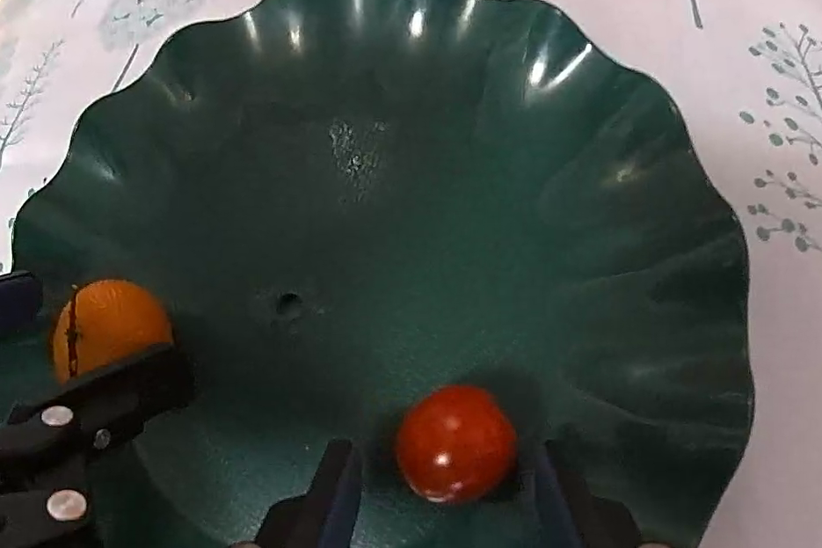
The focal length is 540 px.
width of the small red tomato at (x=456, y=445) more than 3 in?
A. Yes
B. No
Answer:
B
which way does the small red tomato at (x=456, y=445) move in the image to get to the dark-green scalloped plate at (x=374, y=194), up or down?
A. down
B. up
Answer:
B
